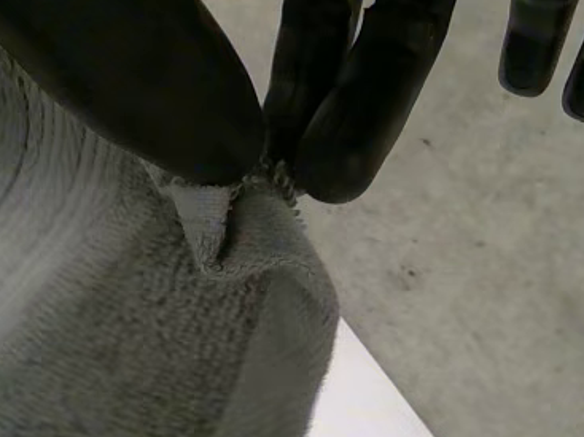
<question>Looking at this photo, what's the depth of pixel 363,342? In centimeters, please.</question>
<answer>57.1</answer>
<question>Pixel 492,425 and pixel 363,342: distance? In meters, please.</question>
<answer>0.136</answer>
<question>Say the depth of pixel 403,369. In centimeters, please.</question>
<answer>54.5</answer>
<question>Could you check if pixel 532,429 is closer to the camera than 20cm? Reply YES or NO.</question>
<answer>NO.</answer>
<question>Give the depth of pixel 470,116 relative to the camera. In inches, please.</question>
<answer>21.3</answer>
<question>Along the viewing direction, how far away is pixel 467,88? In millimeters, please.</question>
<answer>547</answer>
